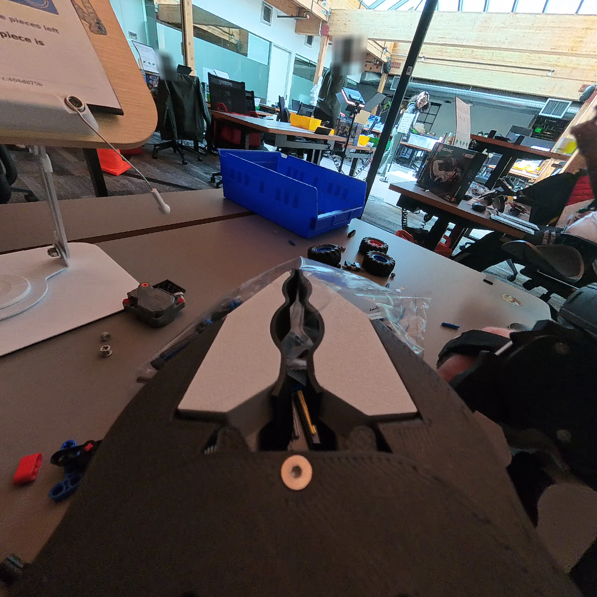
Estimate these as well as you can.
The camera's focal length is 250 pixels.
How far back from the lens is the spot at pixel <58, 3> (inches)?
7.8 inches, roughly.
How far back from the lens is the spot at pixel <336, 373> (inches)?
2.9 inches, roughly.
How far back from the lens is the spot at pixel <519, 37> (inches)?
190.3 inches, roughly.
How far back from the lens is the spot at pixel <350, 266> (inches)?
17.4 inches, roughly.
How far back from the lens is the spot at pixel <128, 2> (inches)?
194.3 inches, roughly.
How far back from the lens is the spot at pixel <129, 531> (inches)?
1.6 inches, roughly.
